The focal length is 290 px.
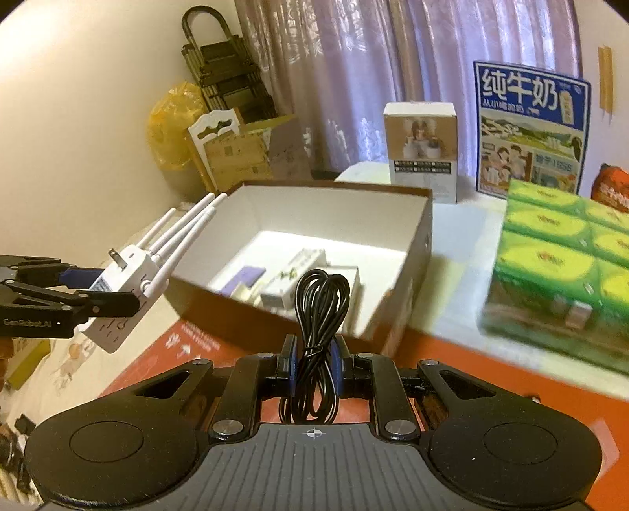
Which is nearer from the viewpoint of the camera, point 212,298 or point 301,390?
point 301,390

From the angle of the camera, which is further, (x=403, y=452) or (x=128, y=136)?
(x=128, y=136)

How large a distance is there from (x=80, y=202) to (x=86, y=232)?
0.168 meters

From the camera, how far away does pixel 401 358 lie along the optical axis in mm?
323

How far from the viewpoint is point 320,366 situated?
0.413ft

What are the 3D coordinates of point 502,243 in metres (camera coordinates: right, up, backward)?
(0.213, 0.031, -0.285)

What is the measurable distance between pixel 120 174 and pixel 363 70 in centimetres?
142.2

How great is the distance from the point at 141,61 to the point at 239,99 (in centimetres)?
71.3

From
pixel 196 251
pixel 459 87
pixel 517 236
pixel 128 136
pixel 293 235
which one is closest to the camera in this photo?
pixel 517 236

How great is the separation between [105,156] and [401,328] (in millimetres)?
1615

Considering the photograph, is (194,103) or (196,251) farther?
(194,103)

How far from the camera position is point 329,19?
45.05 inches

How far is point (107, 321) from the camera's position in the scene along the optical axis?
18.4 cm

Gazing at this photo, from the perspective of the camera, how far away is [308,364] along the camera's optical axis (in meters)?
0.124

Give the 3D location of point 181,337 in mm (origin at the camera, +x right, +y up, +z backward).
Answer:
(-206, -102, -414)

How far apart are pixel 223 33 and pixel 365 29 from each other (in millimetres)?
998

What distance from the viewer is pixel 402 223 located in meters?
0.413

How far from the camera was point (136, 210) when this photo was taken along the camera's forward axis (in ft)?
4.680

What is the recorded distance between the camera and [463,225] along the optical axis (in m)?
0.475

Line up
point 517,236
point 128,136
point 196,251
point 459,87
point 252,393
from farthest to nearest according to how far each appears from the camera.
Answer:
point 128,136 → point 459,87 → point 196,251 → point 517,236 → point 252,393

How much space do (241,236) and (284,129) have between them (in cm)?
79.8

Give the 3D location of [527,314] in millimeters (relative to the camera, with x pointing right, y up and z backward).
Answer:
(230, -46, -255)

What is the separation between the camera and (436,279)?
39.9cm
